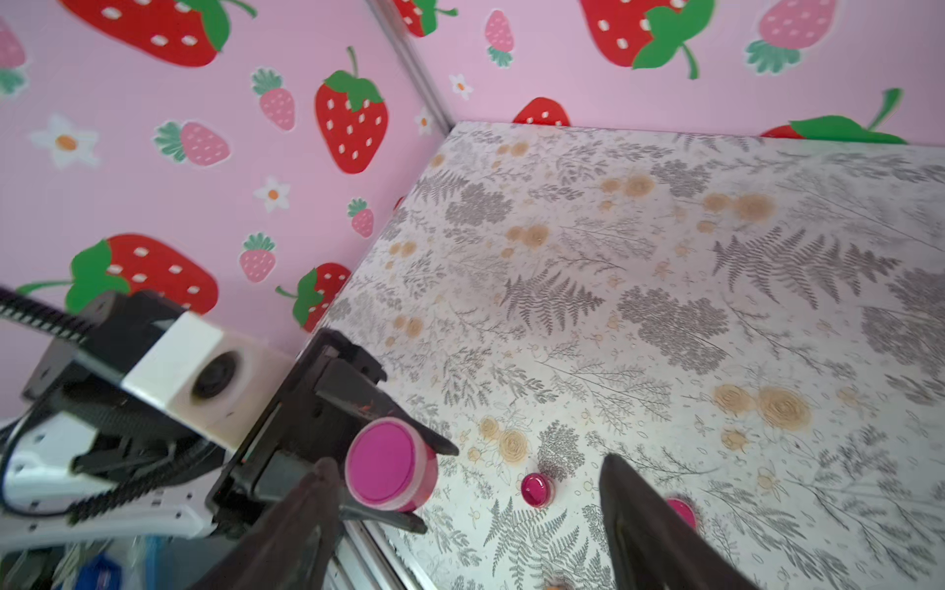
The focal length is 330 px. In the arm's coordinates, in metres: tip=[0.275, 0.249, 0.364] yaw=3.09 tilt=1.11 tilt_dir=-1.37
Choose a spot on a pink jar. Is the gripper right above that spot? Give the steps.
Pink jar: pixel (392, 470)
Spot straight below the gripper: (614, 514)
Error right in the image ~ -0.048 m
Error up in the image ~ 0.007 m
Image right, in the arm's axes = (cos(yaw), sin(yaw)) = (cos(3.09), sin(3.09)) = (-0.999, 0.052)
Image up, in the arm's axes = (-sin(yaw), cos(yaw)) = (-0.052, -0.999)
Move = error right * image right + error up * image up = -0.048 * (-0.999, 0.052) + 0.007 * (-0.052, -0.999) = (0.048, -0.009) m
Goal = tip + move = (0.275, 0.249) + (0.048, -0.009) = (0.323, 0.240) m
Distance to move = sqrt(0.048**2 + (-0.009)**2) = 0.049 m
Lined up (within 0.02 m)? 0.049 >= 0.02, so no
